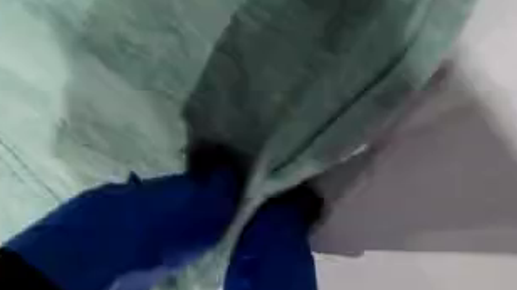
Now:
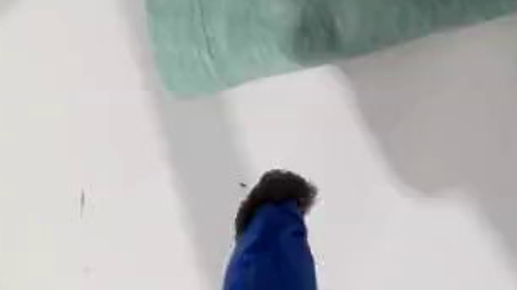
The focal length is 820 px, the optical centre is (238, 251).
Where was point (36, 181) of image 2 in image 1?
out of view
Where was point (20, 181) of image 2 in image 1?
out of view
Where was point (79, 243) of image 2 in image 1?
out of view
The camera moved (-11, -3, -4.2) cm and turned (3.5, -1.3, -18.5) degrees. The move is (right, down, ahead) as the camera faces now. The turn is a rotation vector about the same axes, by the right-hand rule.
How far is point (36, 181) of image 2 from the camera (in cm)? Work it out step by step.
Match in image 1: out of view, so can't triangulate
Depth ≈ 29.1 cm
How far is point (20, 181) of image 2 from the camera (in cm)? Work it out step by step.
Match in image 1: out of view, so can't triangulate
Depth ≈ 29.6 cm
